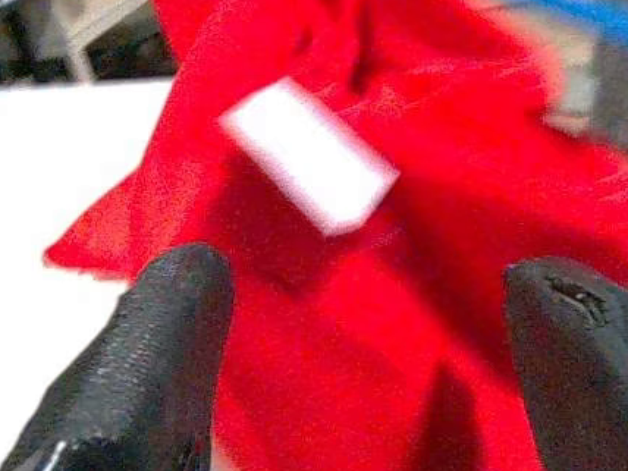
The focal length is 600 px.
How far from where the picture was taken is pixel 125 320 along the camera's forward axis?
7.2 centimetres

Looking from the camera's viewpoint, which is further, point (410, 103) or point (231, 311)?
point (410, 103)

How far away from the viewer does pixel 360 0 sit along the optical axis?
6.12 inches

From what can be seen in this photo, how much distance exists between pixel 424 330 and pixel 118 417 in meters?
0.080

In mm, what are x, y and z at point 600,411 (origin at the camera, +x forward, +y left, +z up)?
(68, -33, -20)

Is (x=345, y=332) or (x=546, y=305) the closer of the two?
(x=546, y=305)

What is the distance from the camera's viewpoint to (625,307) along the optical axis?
75mm

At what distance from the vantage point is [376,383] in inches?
4.79

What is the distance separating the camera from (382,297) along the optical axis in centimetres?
12.8

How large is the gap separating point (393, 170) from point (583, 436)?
0.237 ft

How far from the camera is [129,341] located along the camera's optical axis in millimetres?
67

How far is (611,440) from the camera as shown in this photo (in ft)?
0.216

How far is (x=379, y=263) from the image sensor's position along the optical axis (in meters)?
0.131

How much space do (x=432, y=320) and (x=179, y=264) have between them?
62 millimetres

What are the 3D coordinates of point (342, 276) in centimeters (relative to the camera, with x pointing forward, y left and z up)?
(12.8, -0.6, -0.9)

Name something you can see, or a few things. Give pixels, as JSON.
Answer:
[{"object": "white label", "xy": [310, 156]}, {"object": "red cloth", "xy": [430, 175]}]

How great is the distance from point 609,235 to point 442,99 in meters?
0.049

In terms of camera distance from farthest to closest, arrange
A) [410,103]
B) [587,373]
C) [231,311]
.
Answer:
[410,103], [231,311], [587,373]
